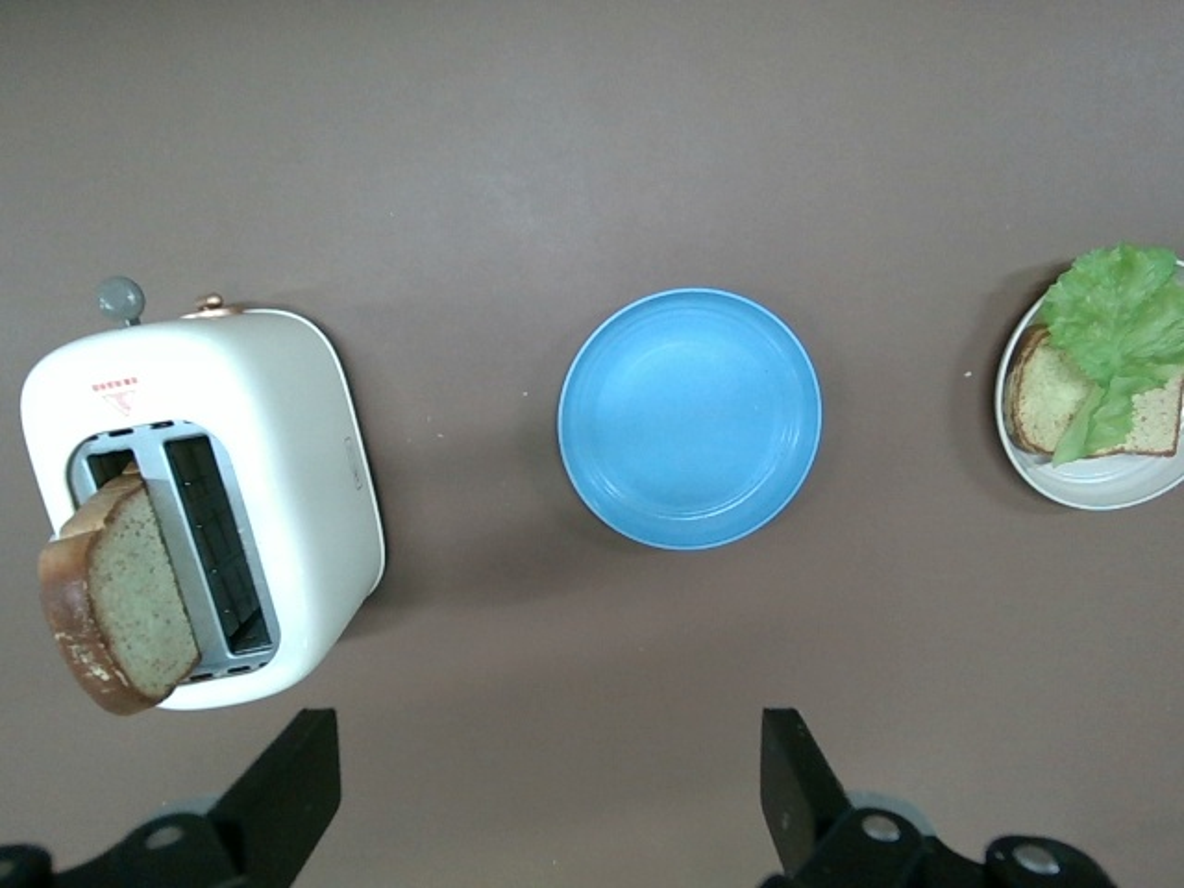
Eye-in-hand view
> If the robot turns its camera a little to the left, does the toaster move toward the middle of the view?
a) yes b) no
a
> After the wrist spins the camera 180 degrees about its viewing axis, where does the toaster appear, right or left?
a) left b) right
b
